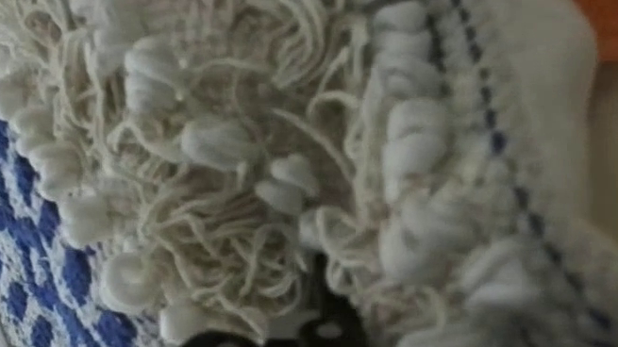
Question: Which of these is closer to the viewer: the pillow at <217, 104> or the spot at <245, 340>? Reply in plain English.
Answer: The spot at <245, 340> is the nearer one.

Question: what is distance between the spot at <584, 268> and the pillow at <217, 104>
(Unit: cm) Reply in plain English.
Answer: 8.1 cm

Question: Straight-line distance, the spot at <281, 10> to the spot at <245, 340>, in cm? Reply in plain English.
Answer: Approximately 6.6 cm.

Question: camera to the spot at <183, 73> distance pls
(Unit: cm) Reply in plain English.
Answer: 15.4 cm.

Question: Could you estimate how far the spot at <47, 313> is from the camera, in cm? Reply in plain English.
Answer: Around 24.9 cm.

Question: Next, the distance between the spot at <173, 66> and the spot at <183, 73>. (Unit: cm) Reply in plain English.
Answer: Around 0.3 cm, point to point.

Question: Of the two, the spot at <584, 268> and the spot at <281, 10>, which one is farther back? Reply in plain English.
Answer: The spot at <281, 10>.

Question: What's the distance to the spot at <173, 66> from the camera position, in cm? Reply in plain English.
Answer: I'd say 15.5 cm.

